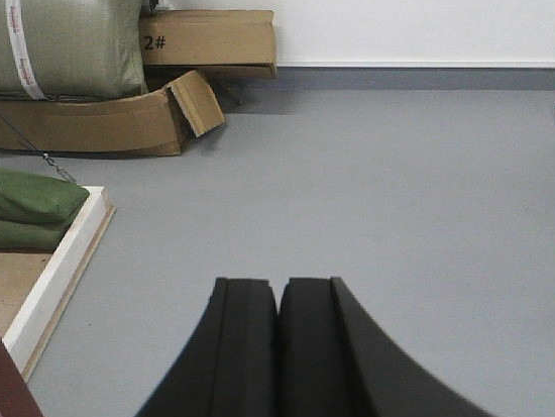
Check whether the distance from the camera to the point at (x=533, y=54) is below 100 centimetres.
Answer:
No
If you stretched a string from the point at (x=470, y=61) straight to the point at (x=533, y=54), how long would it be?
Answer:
25 centimetres
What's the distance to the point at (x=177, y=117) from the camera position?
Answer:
179 centimetres
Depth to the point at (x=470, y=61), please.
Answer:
211 centimetres
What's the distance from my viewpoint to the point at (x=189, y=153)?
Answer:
185 centimetres
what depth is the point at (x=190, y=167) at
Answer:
178 centimetres
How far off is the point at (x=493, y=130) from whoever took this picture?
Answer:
193 centimetres
